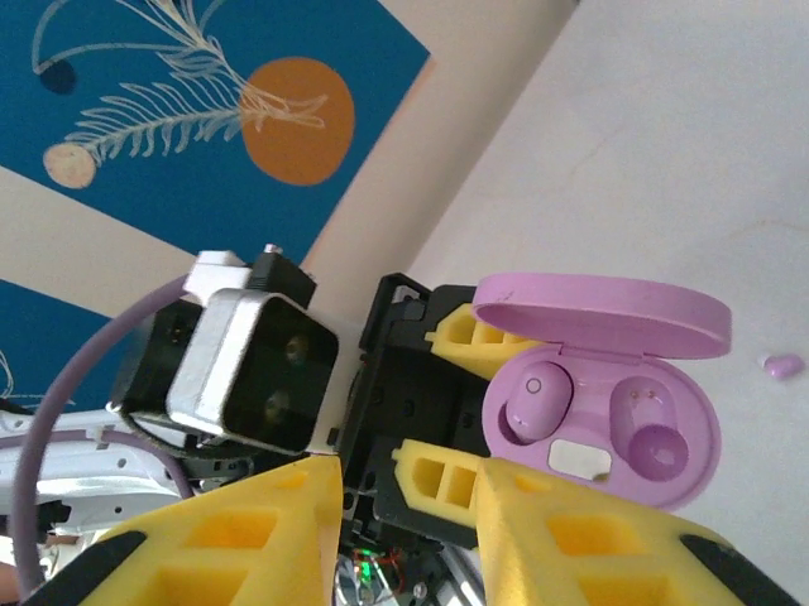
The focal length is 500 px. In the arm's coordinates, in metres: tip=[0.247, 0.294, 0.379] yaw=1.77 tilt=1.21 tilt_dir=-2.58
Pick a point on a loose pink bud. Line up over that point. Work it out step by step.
Loose pink bud: at (780, 368)
Spot straight below the gripper: right of the picture
Error right in the picture: about 0.038 m (measured parallel to the ground, though from here the point appears left of the landing spot)
Error up in the picture: about 0.141 m
Picture right, in the arm's axes = (cos(yaw), sin(yaw)) = (cos(1.77), sin(1.77)) = (-0.198, 0.980)
Picture up, in the arm's axes = (-sin(yaw), cos(yaw)) = (-0.980, -0.198)
Move = error right * picture right + error up * picture up = 0.038 * (-0.198, 0.980) + 0.141 * (-0.980, -0.198) = (-0.146, 0.009) m
Goal = tip + move = (0.247, 0.294) + (-0.146, 0.009) = (0.101, 0.303) m
Length of the move = sqrt((-0.146)^2 + 0.009^2) = 0.146 m
Lined up to begin with (within 0.02 m)? 0.146 >= 0.02, so no
